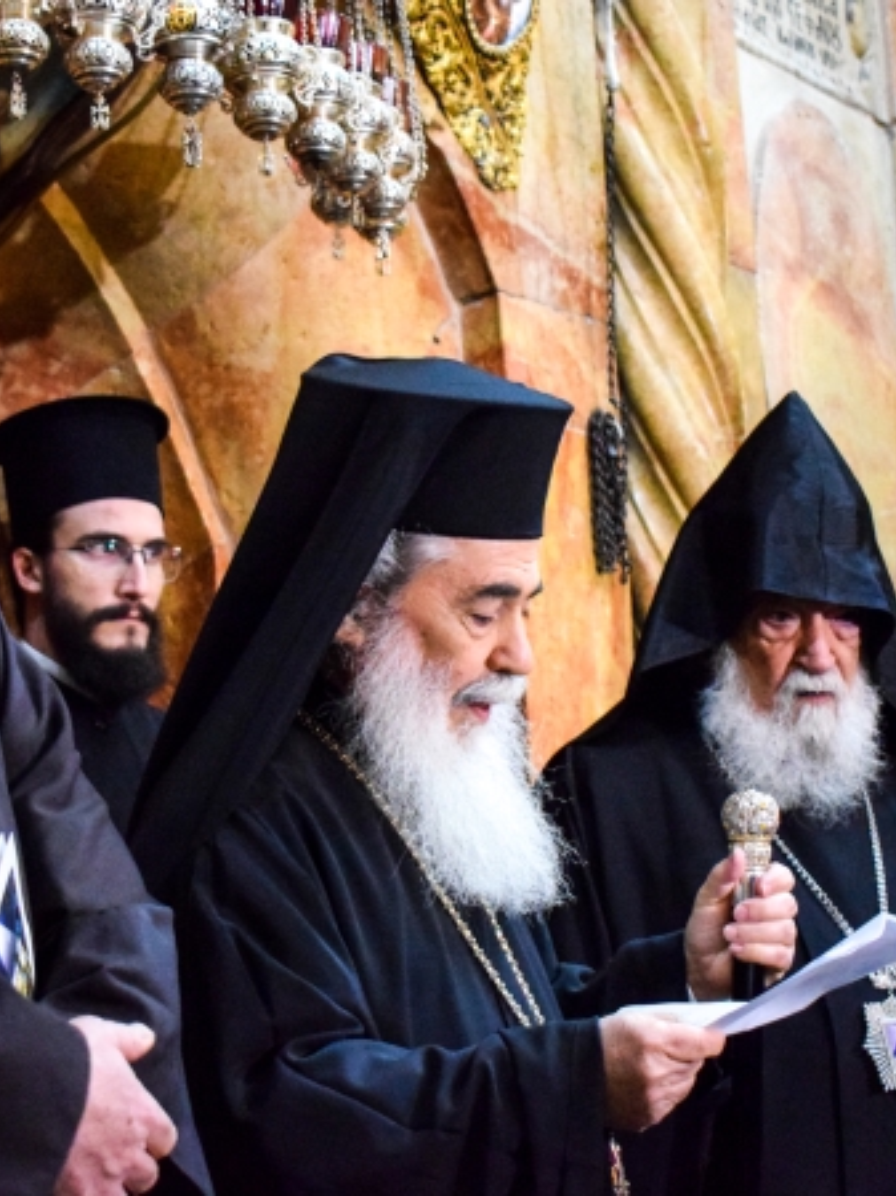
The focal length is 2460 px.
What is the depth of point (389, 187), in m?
4.730
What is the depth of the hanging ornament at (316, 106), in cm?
447.3
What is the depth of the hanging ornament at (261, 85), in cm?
431.2
